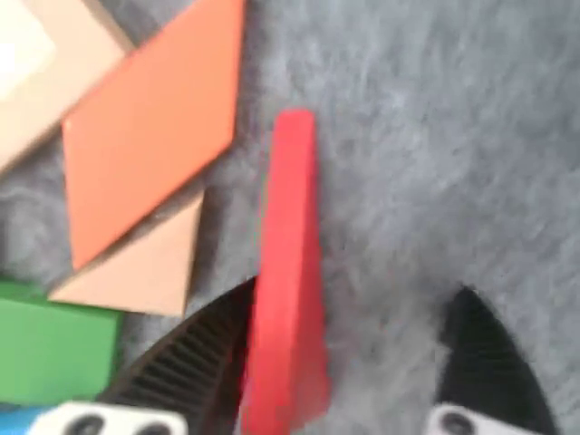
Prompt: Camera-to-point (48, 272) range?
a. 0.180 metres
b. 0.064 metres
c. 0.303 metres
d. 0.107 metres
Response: d

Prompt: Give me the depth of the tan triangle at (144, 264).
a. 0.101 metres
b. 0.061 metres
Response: a

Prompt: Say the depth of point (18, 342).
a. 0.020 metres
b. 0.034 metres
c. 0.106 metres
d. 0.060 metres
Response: c

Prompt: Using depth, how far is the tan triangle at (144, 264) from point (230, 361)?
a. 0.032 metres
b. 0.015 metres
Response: a

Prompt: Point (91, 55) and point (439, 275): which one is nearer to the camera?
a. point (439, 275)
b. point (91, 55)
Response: b

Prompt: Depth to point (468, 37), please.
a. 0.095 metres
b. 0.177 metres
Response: a

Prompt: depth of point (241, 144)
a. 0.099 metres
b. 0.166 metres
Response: a

